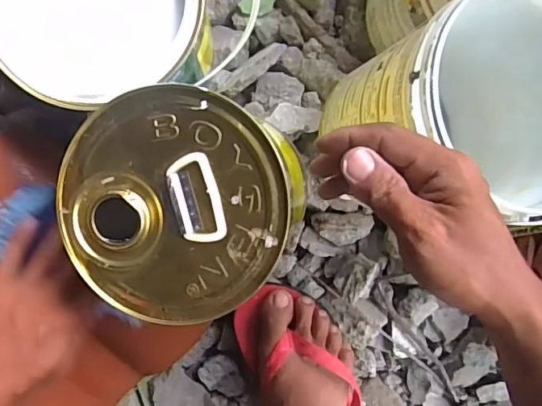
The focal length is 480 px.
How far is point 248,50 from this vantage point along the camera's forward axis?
60.2cm

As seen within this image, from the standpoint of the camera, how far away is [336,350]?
0.533 meters

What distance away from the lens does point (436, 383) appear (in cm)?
55.0

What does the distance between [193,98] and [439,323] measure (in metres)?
0.393

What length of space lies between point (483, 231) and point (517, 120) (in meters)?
0.251

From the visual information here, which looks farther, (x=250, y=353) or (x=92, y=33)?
(x=250, y=353)

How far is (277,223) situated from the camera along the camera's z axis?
318mm

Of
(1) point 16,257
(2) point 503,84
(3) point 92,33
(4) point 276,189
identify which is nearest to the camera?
(4) point 276,189

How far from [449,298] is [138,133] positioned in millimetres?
223

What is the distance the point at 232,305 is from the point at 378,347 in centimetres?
30.0

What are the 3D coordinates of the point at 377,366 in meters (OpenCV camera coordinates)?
(0.124, 0.193, 0.566)

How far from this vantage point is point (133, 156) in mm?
330

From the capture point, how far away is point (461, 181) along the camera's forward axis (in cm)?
27.0

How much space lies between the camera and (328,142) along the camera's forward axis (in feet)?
1.023

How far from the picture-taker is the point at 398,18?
512mm

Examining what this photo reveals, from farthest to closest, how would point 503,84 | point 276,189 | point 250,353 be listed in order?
point 250,353 > point 503,84 > point 276,189

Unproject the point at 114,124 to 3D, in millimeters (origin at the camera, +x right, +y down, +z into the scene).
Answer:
(-109, -54, 328)

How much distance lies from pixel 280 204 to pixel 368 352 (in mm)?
322

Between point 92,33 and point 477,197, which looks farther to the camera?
point 92,33

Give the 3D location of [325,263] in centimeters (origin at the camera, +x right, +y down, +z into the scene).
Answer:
(6.3, 7.2, 57.0)

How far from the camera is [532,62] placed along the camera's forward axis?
0.437 m

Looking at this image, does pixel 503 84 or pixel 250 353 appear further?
pixel 250 353

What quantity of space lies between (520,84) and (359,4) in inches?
9.28
